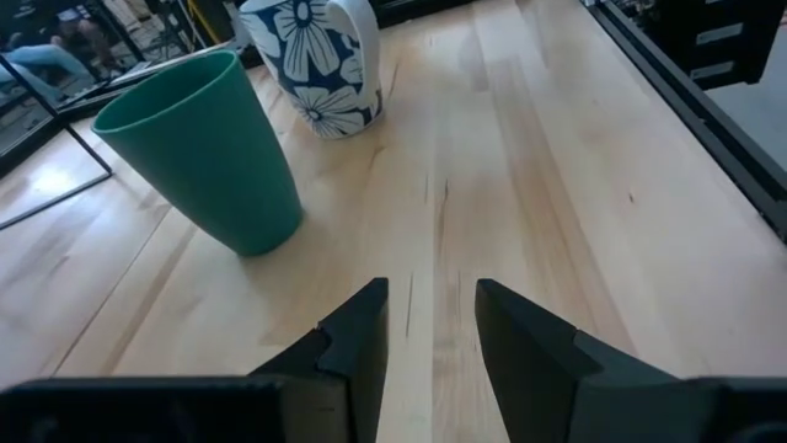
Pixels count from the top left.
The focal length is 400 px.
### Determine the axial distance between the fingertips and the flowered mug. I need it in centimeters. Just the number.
19.0

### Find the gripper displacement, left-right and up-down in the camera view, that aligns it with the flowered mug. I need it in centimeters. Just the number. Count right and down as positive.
-6.4, -8.3

